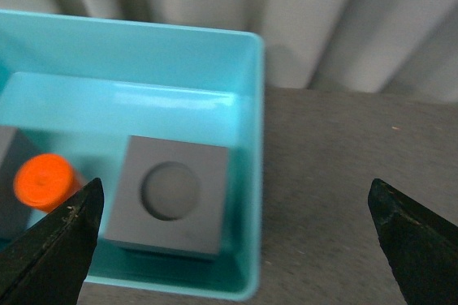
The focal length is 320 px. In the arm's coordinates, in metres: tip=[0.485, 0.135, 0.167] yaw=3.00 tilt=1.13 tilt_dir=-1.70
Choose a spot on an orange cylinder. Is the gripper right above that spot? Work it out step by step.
Orange cylinder: at (44, 180)
Where the gripper would land: (212, 286)
Error right in the picture ≈ -0.142 m
Error up in the picture ≈ 0.067 m
Picture right, in the arm's axes = (cos(yaw), sin(yaw)) = (cos(3.00), sin(3.00)) = (-0.990, 0.141)
Picture up, in the arm's axes = (-sin(yaw), cos(yaw)) = (-0.141, -0.990)
Move = error right × picture right + error up × picture up = -0.142 × (-0.990, 0.141) + 0.067 × (-0.141, -0.990) = (0.131, -0.086) m
New position = tip + move = (0.485, 0.135) + (0.131, -0.086) = (0.616, 0.049) m
Length of the move = √(0.131² + (-0.086)²) = 0.157 m
Lined up (within 0.02 m)? 0.157 ≥ 0.02, so no
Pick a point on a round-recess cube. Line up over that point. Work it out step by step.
Round-recess cube: at (174, 195)
Where the gripper would land: (212, 286)
Error right in the picture ≈ -0.034 m
Error up in the picture ≈ 0.060 m
Picture right, in the arm's axes = (cos(yaw), sin(yaw)) = (cos(3.00), sin(3.00)) = (-0.990, 0.141)
Picture up, in the arm's axes = (-sin(yaw), cos(yaw)) = (-0.141, -0.990)
Move = error right × picture right + error up × picture up = -0.034 × (-0.990, 0.141) + 0.060 × (-0.141, -0.990) = (0.025, -0.064) m
New position = tip + move = (0.485, 0.135) + (0.025, -0.064) = (0.510, 0.071) m
Length of the move = √(0.025² + (-0.064)²) = 0.069 m
Lined up before the move (within 0.02 m)? 0.069 ≥ 0.02, so no
